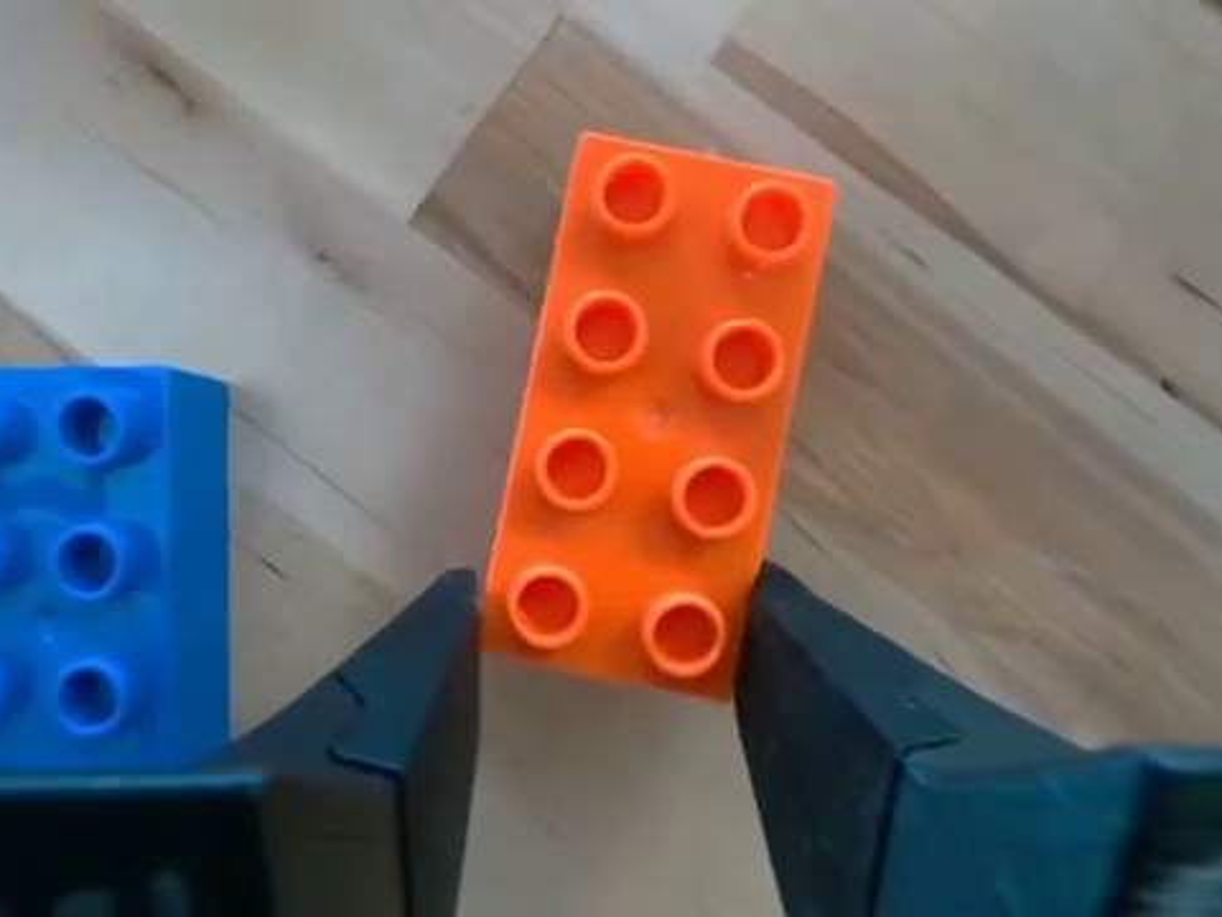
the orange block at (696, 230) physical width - 0.03 m
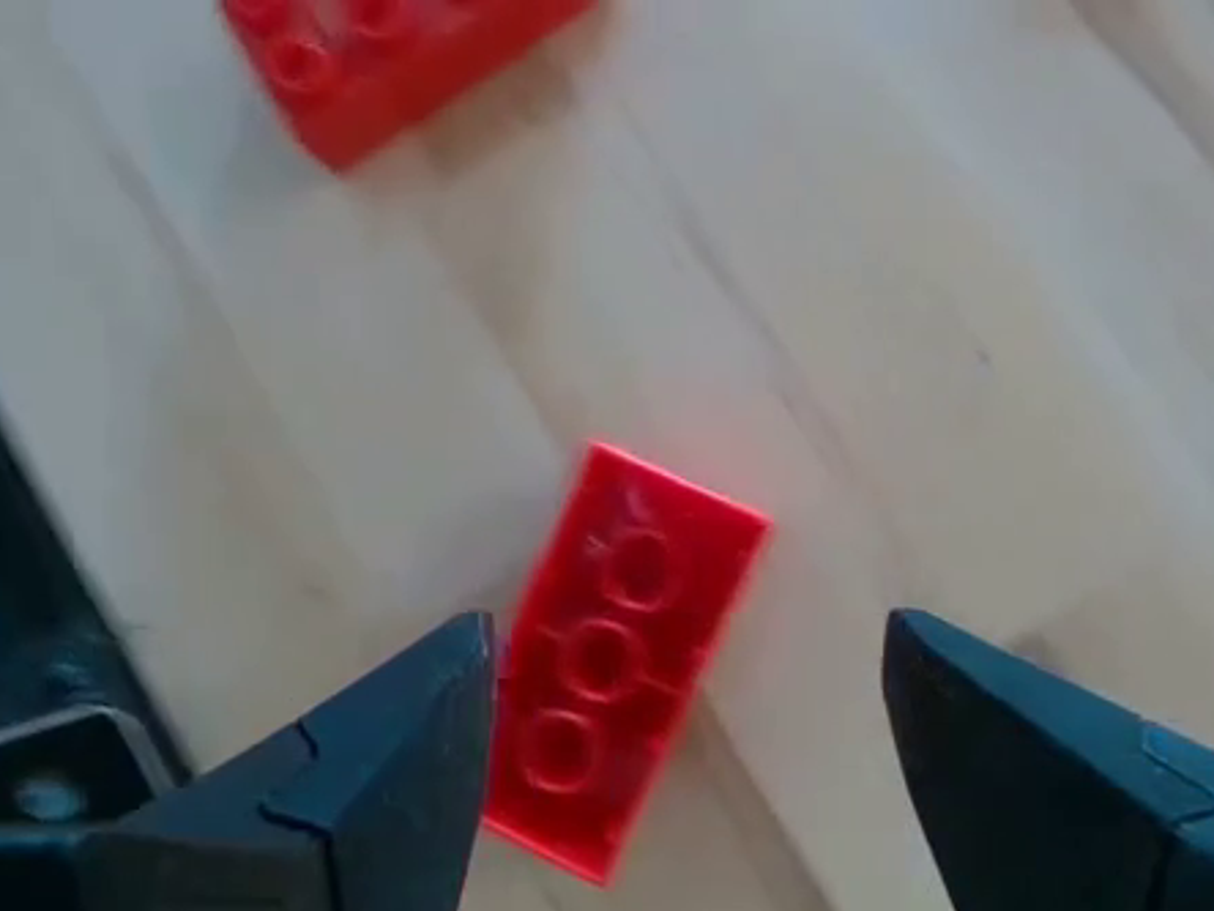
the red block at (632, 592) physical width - 0.03 m
